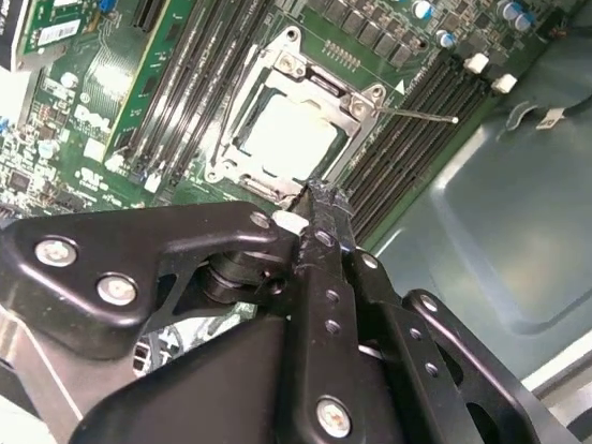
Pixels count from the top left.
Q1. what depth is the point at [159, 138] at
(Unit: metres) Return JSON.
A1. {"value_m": 0.247}

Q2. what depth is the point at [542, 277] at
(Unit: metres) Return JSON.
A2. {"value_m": 0.172}

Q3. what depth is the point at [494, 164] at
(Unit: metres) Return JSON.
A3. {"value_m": 0.232}

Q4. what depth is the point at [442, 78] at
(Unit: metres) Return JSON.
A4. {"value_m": 0.234}

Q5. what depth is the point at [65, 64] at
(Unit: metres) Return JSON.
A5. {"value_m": 0.228}

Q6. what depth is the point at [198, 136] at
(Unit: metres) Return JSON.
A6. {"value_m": 0.248}

